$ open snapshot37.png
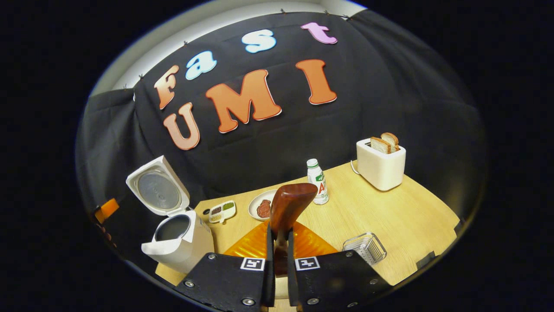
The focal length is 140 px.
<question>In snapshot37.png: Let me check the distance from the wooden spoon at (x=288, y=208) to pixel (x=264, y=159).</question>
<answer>69.4 centimetres</answer>
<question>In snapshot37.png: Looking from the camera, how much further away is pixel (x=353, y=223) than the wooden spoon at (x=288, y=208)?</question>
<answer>25.4 centimetres</answer>
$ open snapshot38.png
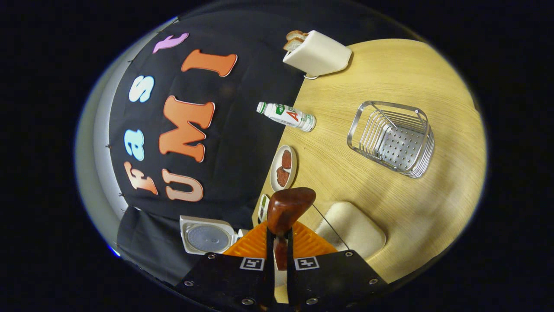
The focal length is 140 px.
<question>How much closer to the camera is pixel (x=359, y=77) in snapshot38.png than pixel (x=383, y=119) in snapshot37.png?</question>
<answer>40.3 centimetres</answer>
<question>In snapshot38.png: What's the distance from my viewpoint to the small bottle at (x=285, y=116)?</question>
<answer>39.1 centimetres</answer>
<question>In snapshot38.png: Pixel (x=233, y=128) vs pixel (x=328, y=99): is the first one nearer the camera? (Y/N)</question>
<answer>N</answer>
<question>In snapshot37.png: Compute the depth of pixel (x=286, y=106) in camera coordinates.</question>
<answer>66.1 centimetres</answer>
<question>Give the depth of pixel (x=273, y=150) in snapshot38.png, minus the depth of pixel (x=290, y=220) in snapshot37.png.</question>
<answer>69.6 centimetres</answer>
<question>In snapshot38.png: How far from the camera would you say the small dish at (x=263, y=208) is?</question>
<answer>68.2 centimetres</answer>
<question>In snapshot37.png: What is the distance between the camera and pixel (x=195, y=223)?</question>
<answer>34.9 centimetres</answer>
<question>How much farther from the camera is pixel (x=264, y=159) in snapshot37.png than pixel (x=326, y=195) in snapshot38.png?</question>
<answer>45.0 centimetres</answer>
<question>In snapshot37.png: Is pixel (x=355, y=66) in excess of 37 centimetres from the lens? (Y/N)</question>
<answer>Y</answer>
